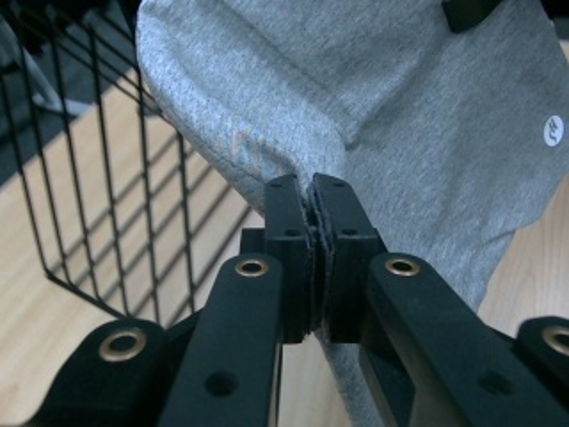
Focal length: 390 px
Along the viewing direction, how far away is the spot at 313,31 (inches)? about 6.2 in
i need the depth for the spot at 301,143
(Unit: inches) about 5.8 in
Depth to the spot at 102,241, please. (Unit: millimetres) about 333 mm
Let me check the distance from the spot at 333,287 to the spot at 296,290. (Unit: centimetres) about 0.9 cm
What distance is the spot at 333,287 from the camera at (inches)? about 3.5 in
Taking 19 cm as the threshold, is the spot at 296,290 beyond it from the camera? no
